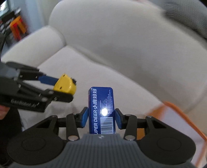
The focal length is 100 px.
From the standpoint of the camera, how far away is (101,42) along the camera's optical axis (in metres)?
0.349

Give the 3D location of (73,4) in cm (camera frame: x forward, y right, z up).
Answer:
(31.9, -13.5, 36.6)

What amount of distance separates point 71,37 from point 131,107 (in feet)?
1.272

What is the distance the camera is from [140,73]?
0.336 m

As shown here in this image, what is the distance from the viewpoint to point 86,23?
336mm

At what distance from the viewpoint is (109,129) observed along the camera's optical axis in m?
0.127

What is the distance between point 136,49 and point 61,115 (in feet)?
1.045

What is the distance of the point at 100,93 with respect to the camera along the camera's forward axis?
0.146 m

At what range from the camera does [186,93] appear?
27.0 centimetres

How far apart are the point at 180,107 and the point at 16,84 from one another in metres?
0.497

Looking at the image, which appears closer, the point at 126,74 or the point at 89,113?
the point at 89,113

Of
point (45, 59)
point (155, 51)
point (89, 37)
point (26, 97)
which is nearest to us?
point (26, 97)

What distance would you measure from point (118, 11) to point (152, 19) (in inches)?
4.41

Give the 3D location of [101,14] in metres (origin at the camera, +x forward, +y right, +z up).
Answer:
(0.291, -0.006, 0.255)

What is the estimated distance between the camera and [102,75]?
1.271ft

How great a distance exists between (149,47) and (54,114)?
36.6 centimetres

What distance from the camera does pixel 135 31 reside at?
27.1 cm

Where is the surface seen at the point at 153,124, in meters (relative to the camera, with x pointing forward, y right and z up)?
(0.079, 0.045, -0.034)

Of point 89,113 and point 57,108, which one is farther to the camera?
point 57,108

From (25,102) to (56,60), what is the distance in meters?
0.360

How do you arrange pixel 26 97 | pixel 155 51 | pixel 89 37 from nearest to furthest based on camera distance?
pixel 26 97 → pixel 155 51 → pixel 89 37

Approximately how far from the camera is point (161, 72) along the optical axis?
0.292 meters

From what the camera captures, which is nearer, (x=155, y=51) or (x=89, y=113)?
(x=89, y=113)
